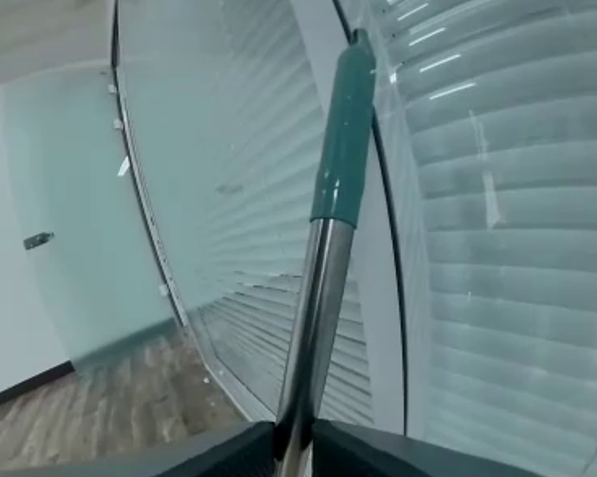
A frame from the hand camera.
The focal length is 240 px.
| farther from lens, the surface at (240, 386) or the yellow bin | Not in frame |
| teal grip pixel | (346, 135) |
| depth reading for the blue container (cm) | Blue container not visible |
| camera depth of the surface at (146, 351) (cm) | 144.9 |
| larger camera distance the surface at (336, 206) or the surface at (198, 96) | surface at (198, 96) |
